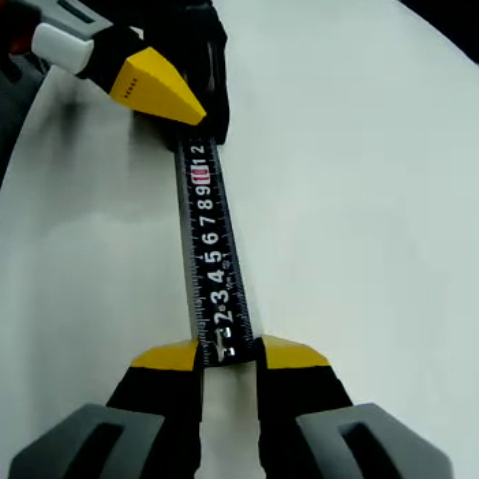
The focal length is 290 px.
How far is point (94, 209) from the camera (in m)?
0.167
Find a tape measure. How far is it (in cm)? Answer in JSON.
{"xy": [217, 299], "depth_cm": 12.3}
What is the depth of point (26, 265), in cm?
14.9
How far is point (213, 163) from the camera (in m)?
0.162
